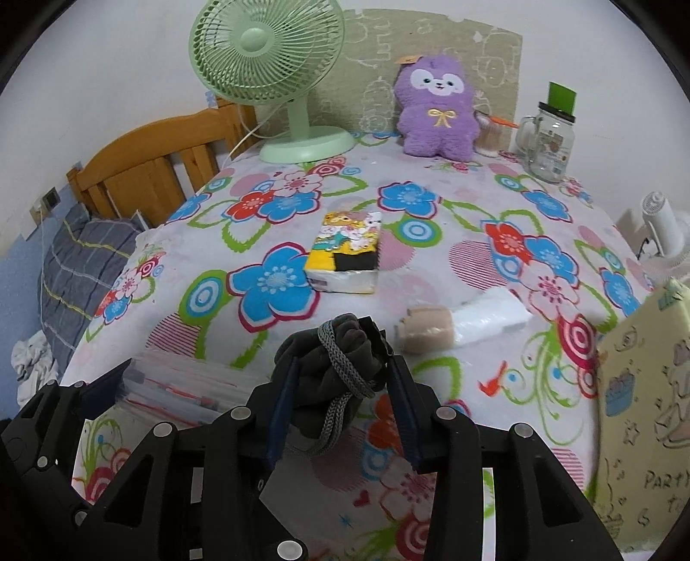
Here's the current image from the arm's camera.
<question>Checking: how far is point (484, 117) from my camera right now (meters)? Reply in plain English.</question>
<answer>Point (484, 117) appears at a camera distance of 0.344m.</answer>
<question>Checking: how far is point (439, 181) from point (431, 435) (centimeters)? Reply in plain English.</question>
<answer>The 3D distance between point (439, 181) and point (431, 435) comes to 32.5cm.</answer>
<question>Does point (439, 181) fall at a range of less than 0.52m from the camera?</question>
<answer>yes</answer>
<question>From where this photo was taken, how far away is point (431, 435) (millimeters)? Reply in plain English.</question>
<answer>The distance between the lens and point (431, 435) is 69mm.</answer>
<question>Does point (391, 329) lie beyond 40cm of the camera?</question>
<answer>no</answer>
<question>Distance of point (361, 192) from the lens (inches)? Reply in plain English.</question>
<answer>The camera is separated from point (361, 192) by 11.7in.</answer>
